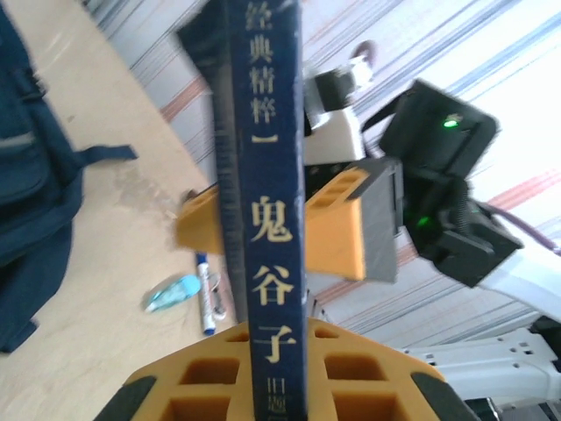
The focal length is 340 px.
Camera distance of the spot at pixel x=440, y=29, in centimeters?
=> 55.1 centimetres
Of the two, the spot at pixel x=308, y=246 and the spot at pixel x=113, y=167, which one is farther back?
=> the spot at pixel x=113, y=167
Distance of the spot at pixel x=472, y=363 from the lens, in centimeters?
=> 38.0 centimetres
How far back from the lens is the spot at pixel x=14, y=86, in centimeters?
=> 33.7 centimetres
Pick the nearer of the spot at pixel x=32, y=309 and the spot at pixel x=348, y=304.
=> the spot at pixel x=32, y=309
